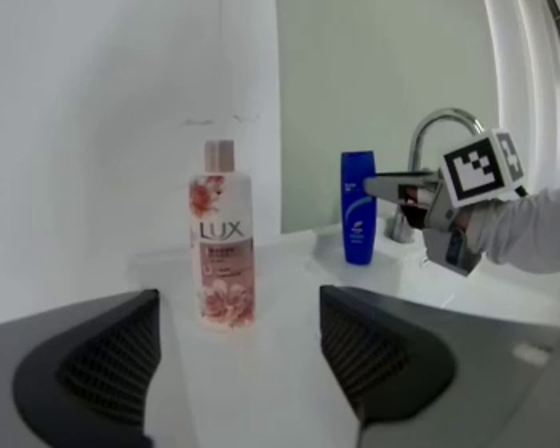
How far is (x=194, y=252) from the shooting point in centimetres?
25.4

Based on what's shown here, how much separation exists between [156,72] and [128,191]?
17.6cm

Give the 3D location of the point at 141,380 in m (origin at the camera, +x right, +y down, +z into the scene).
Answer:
(-0.047, 0.060, 0.075)

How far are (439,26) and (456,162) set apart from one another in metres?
0.92

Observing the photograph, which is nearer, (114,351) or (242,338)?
(114,351)

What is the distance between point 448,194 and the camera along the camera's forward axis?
249mm

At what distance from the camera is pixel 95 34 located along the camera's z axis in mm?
206

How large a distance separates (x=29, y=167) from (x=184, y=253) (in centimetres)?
26.6

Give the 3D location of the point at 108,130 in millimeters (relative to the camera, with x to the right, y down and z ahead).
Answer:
(-234, -121, 260)

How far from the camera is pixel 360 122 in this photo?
0.61 metres

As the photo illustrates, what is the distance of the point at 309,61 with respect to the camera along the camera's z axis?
504mm

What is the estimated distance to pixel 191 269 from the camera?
347 mm

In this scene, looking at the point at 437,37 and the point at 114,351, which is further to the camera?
the point at 437,37

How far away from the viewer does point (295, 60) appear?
1.602 feet

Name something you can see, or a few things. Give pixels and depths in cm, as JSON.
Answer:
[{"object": "pink-labelled bottle", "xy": [221, 237], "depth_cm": 24.3}]

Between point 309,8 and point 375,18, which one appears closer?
point 309,8

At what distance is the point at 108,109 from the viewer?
0.25 metres

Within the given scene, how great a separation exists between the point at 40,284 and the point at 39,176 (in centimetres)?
17.4
